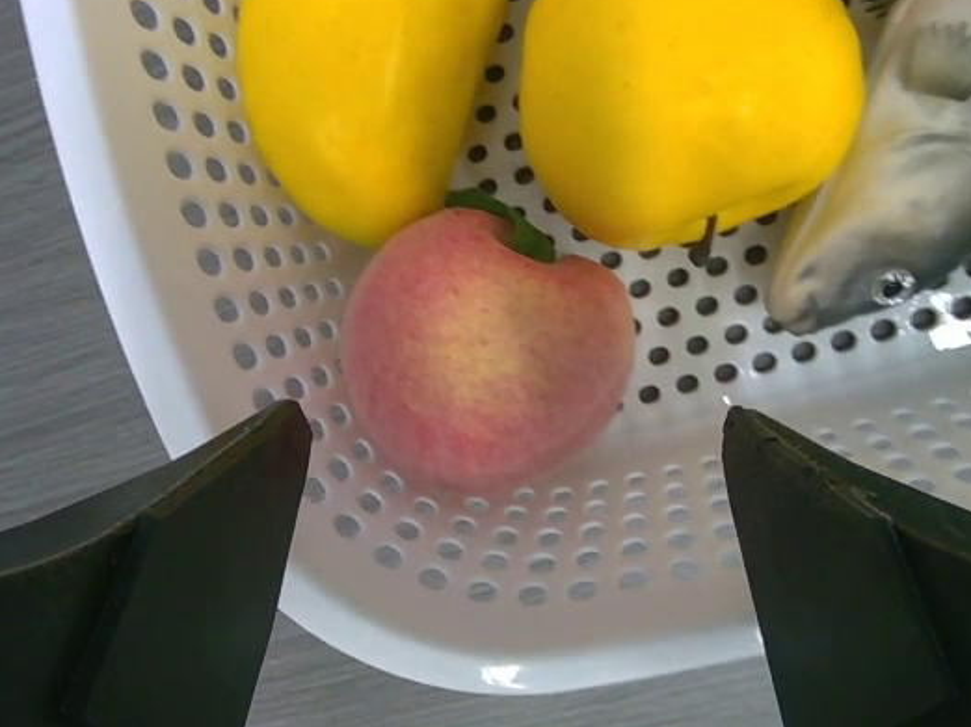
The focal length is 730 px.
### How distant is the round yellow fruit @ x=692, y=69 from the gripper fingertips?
3.1 inches

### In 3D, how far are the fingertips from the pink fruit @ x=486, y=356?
0.6 inches

